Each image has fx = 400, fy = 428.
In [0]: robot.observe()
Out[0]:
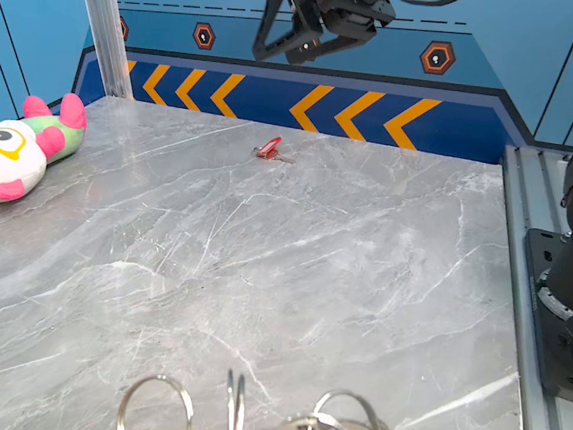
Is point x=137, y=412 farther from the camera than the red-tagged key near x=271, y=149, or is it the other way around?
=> the red-tagged key near x=271, y=149
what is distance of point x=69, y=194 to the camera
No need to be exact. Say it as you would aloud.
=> forty-nine centimetres
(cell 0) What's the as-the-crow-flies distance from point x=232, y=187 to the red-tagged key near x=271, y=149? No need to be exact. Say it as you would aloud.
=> eleven centimetres
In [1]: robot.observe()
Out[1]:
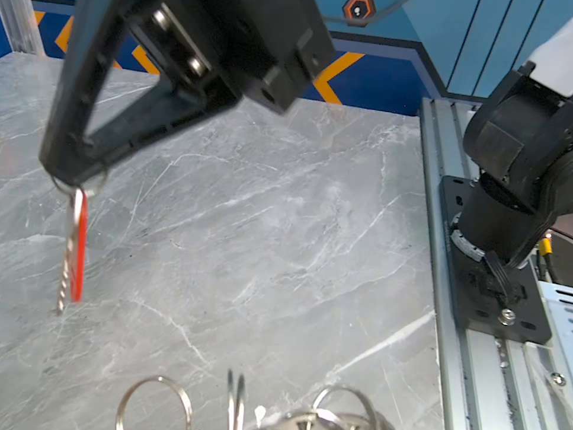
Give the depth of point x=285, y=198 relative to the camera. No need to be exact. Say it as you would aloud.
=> forty-five centimetres
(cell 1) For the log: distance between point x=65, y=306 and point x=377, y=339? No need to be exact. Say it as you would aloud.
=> twenty-six centimetres
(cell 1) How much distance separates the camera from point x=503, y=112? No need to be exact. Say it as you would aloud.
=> thirty-three centimetres
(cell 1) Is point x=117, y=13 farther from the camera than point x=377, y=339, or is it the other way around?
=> point x=377, y=339
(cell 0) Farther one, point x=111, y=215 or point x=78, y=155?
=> point x=78, y=155
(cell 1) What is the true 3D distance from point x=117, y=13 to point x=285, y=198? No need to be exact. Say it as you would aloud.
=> thirty-three centimetres
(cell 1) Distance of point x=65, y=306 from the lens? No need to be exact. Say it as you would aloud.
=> thirty-one centimetres
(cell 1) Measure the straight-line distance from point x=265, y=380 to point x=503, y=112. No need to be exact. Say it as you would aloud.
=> twenty-six centimetres
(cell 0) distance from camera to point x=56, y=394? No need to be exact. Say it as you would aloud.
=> twenty-nine centimetres
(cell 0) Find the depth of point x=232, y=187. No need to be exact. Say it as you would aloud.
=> fifty-three centimetres
